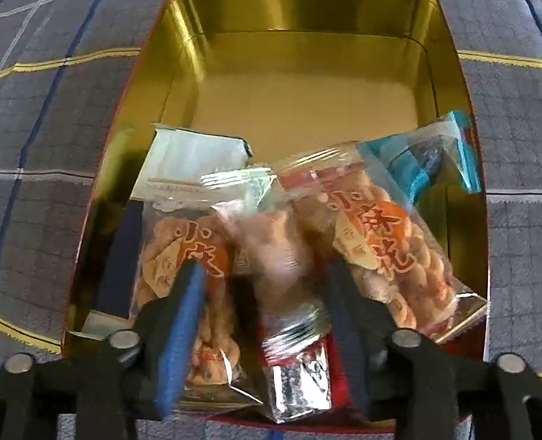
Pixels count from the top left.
the open tin @ (296, 10) behind the white packet @ (195, 153) (depth) - 2.9 cm.
range to pixel (400, 45) - 22.2 cm.
depth of the blurred pink snack @ (276, 248) - 13.2 cm.
real distance the blurred pink snack @ (276, 248) to pixel (419, 90) - 15.5 cm.
the blue packet @ (433, 153) depth (from camera) - 14.2 cm.
Euclidean the open tin @ (296, 10)–the blue packet @ (433, 153) - 14.2 cm.
